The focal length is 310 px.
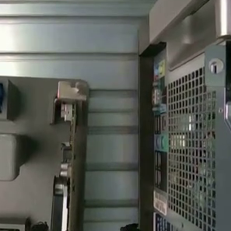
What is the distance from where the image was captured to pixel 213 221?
7.85 inches

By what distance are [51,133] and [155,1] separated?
0.180 meters

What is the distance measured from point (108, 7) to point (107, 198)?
0.206 metres

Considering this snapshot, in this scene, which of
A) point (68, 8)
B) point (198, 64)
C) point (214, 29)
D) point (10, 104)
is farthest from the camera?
point (68, 8)

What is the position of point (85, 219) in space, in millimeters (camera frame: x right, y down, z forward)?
(-33, 113, 323)

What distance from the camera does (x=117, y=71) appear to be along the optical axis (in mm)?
338

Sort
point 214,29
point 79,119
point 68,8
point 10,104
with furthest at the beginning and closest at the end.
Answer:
1. point 68,8
2. point 79,119
3. point 10,104
4. point 214,29

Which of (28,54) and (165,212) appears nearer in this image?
(165,212)

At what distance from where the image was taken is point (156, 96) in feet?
1.028

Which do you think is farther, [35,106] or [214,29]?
[35,106]

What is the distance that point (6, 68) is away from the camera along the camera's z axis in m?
0.319

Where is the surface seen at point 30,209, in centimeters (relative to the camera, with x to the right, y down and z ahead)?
(-8.9, 9.9, 30.8)

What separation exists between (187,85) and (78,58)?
0.427ft

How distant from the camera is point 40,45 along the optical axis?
1.071 ft

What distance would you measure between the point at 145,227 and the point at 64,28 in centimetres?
22.7

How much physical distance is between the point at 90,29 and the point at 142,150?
14.0cm

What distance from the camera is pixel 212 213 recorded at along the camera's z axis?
20.1cm

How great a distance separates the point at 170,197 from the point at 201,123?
0.086m

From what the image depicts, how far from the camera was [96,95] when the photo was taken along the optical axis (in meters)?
0.334

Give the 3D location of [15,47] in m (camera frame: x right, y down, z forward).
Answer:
(-0.106, -0.073, 0.322)

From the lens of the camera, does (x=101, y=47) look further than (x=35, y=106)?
Yes

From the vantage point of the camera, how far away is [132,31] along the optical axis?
1.127 feet

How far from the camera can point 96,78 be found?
334mm
